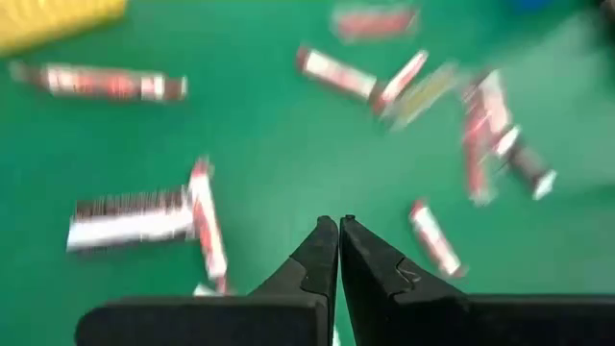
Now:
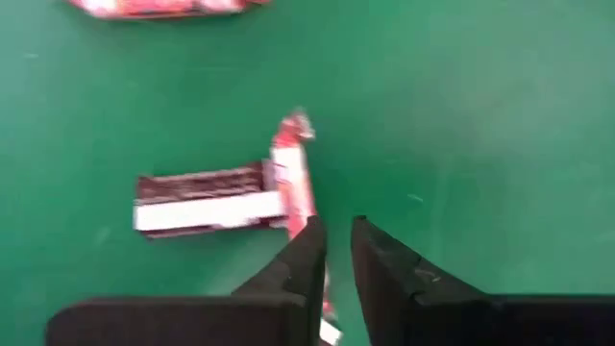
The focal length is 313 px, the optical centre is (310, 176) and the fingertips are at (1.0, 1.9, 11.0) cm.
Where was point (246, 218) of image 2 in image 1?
[165, 233]
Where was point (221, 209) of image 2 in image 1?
[147, 223]
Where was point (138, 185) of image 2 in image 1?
[77, 205]
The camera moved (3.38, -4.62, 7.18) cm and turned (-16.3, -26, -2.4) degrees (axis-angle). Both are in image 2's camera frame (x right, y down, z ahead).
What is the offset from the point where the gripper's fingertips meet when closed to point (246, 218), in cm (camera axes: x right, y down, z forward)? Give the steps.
Match in image 1: (165, 233)
Lens distortion: small
Without the rotation = (165, 233) rotated by (16.3, 26, 2.4) degrees = (317, 138)
Disparity in y = 138 - 218 = -80 px
Pixels from centre = 138 - 176 = -38 px
Depth = (focal length * move down - pixels from centre * move ahead) / disparity = (313 * (-4.62) - (-38) * 7.18) / (-80) = (-1446.06 - (-272.84)) / (-80) = -1173.22 / (-80) = 14.7 cm
Right of the camera = (x - centre x) * depth / focal length = (246 - 310) * 14.7 / 313 = -3.0 cm
Down from the camera = (y - centre y) * depth / focal length = (218 - 176) * 14.7 / 313 = 2.0 cm
Offset = (right, down, depth) - fingertips = (-3.0, 2.0, 14.7) - (1.0, 1.9, 11.0) = (-4.0, 0.1, 3.7) cm
If I closed now, would that point be between the fingertips? no
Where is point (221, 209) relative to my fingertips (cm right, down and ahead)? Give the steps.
Match in image 1: (147, 223)
Lens distortion: small
Without the rotation = (147, 223) rotated by (16.3, 26, 2.4) degrees = (303, 128)
Disparity in x = 303 - 221 = 82 px
Pixels from centre = 303 - 310 = -7 px
Depth = (focal length * move right - pixels from centre * move ahead) / disparity = (313 * 3.38 - (-7) * 7.18) / 82 = (1057.94 - (-50.26)) / 82 = 1108.2 / 82 = 13.5 cm
Right of the camera = (x - centre x) * depth / focal length = (221 - 310) * 13.5 / 313 = -3.8 cm
Down from the camera = (y - centre y) * depth / focal length = (209 - 176) * 13.5 / 313 = 1.4 cm
Offset = (right, down, depth) - fingertips = (-3.8, 1.4, 13.5) - (1.0, 1.9, 11.0) = (-4.8, -0.5, 2.5) cm
If I closed now, would that point be between the fingertips? no
